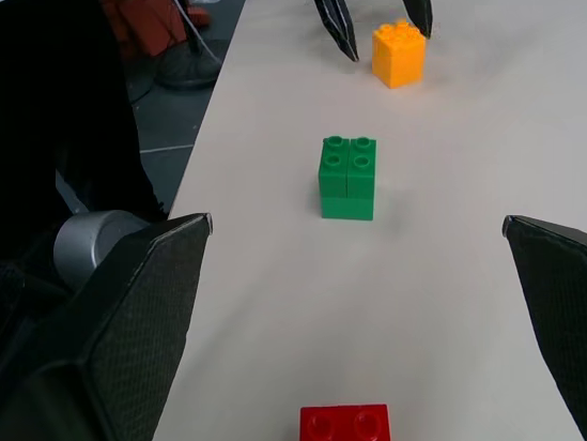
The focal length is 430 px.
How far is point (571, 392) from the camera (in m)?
0.074
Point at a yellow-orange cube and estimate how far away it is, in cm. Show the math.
Pixel: (400, 43)
Edge pixels: (398, 86), (400, 21)
Span in pixels = √((400 - 398)² + (86 - 21)²) = 65 px
Real span ≈ 4.9 cm
Distance = focal length · real span / span in pixels = 430 · 4.9 / 65 = 32.4 cm
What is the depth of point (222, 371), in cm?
18.9
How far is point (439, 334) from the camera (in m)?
0.196
